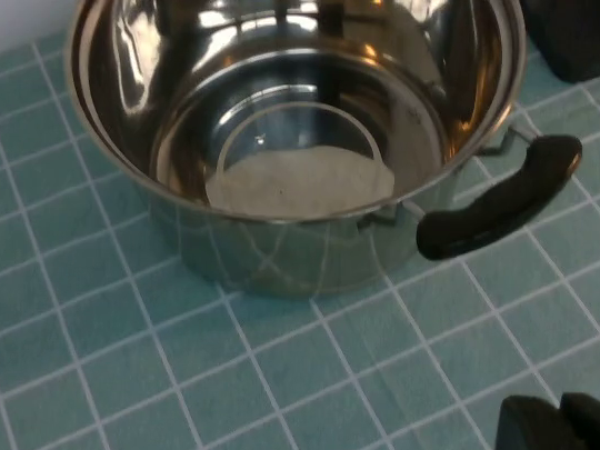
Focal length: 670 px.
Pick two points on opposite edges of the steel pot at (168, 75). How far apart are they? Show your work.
Actual span ≈ 21.6 cm
Opposite edges: (103, 148), (580, 148)
Apparent span = 580 - 103 = 477 px
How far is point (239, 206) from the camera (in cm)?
45.3
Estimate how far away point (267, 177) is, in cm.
46.1
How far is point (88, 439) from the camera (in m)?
0.387
